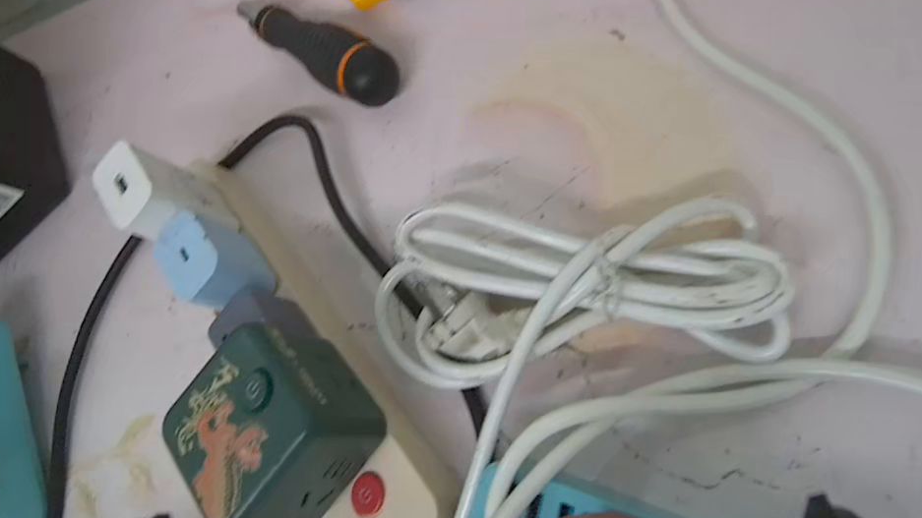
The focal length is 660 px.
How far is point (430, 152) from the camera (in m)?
0.364
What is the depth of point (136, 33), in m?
0.517
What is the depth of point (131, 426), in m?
0.392
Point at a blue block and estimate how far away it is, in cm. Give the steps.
Location: (209, 259)
Edges: (155, 244), (273, 289)
Apparent size = √((273 - 155)² + (289 - 244)²) = 126 px
Real size ≈ 6.0 cm
Distance = focal length × real size / apparent size = 660 × 6.0 / 126 = 31.4 cm
